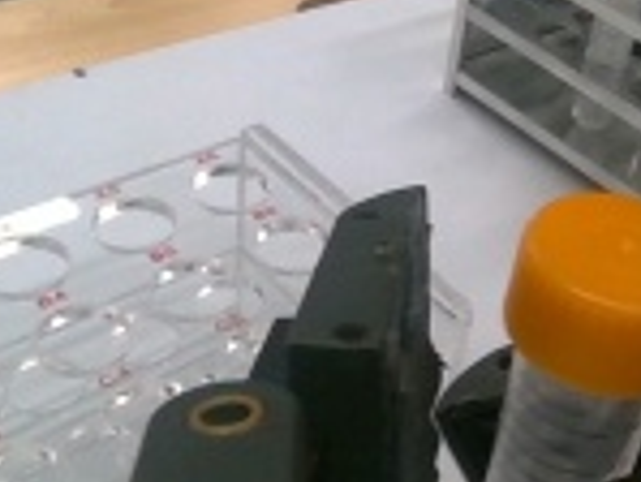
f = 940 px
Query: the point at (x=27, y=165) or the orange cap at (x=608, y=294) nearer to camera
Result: The orange cap at (x=608, y=294)
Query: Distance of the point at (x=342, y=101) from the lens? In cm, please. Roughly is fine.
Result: Around 38 centimetres
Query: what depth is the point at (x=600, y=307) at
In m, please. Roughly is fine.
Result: Around 0.09 metres
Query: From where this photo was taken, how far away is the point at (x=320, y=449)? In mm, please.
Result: Around 79 millimetres
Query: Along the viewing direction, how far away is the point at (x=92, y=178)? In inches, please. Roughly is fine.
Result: Around 13 inches
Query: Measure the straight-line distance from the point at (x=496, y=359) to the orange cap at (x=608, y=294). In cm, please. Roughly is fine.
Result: Around 4 centimetres
